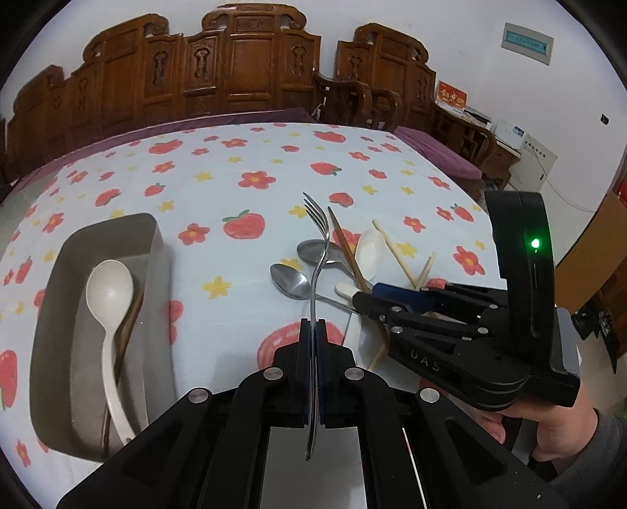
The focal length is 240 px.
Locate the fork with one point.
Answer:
[314, 271]

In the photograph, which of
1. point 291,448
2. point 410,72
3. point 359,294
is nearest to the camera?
point 291,448

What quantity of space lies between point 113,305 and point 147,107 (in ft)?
3.954

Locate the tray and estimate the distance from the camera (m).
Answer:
(157,250), 0.170 m

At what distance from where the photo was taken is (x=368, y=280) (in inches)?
9.38

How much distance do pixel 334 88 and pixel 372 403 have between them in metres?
1.058

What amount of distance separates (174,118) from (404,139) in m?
1.095

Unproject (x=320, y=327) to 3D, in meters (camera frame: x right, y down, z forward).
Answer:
(0.004, 0.031, 0.118)

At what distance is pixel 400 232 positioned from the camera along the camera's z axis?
0.997 feet

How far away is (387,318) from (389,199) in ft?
0.826

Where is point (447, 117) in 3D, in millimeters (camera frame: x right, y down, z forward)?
(821, -908, 1092)

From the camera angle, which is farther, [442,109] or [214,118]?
[442,109]

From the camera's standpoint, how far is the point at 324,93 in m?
0.911

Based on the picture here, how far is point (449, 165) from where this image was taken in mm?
863

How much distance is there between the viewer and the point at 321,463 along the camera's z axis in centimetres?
12.6

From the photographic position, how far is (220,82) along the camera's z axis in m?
0.845

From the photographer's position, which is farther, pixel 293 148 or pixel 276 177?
pixel 293 148

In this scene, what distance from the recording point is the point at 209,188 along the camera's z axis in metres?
0.310

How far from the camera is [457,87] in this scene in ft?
3.663
